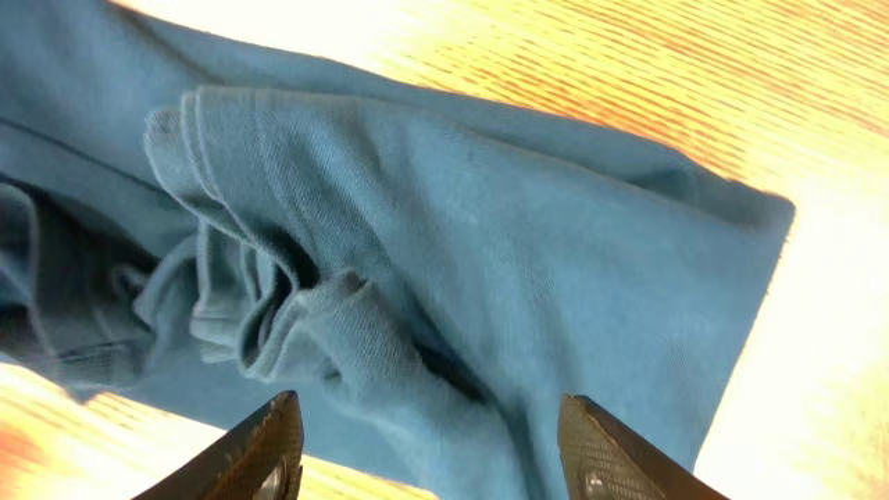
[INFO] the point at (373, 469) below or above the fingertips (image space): Below.
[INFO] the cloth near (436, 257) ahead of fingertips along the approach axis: 0.077 m.
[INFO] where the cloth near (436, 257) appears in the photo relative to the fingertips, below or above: Above.
